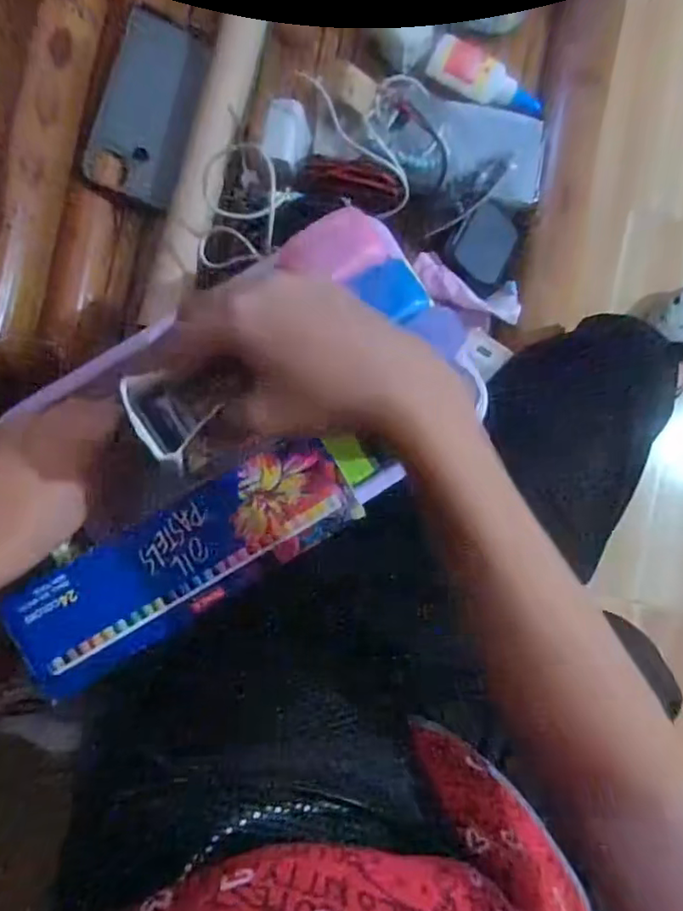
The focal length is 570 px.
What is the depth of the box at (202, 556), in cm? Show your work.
Edges: (20, 657), (335, 464)
True size ≈ 22.1 cm
Size in pixels = √((335 - 20)² + (657 - 464)²) = 369 px
Distance = focal length · true size / size in pixels = 570 · 22.1 / 369 = 34.1 cm
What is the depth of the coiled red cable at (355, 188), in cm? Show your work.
Edges: (300, 168), (403, 195)
True size ≈ 8.5 cm
Size in pixels = √((403 - 300)² + (195 - 168)²) = 106 px
Distance = focal length · true size / size in pixels = 570 · 8.5 / 106 = 45.7 cm
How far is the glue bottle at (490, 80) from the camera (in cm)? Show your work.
Edges: (430, 54), (542, 110)
True size ≈ 11.0 cm
Size in pixels = √((542 - 430)² + (110 - 54)²) = 125 px
Distance = focal length · true size / size in pixels = 570 · 11.0 / 125 = 50.2 cm
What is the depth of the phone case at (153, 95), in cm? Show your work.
Edges: (175, 21), (121, 194)
True size ≈ 15.7 cm
Size in pixels = √((175 - 121)² + (194 - 21)²) = 181 px
Distance = focal length · true size / size in pixels = 570 · 15.7 / 181 = 49.4 cm
